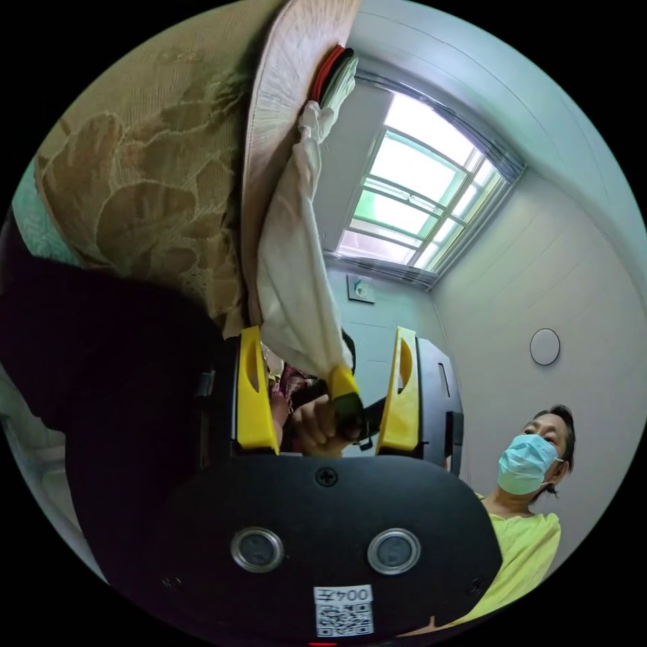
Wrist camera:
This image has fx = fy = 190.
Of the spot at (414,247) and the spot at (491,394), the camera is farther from the spot at (414,247).
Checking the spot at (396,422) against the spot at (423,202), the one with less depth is the spot at (396,422).
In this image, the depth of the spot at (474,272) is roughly 254 cm.
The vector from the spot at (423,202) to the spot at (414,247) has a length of 87 cm.
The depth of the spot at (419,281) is 346 cm.
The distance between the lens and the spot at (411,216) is 249 cm.
